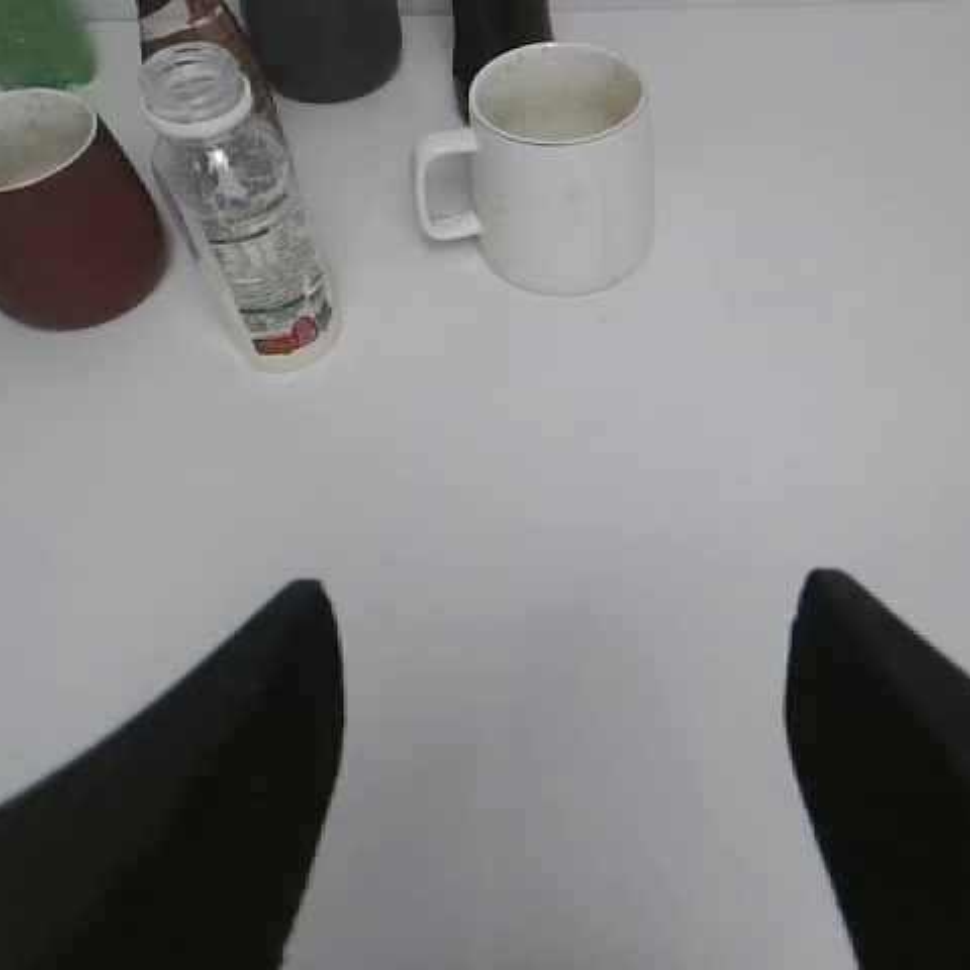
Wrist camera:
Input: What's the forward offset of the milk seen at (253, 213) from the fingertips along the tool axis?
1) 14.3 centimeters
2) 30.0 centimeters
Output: 2
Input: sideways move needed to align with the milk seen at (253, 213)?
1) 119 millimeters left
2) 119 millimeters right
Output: 1
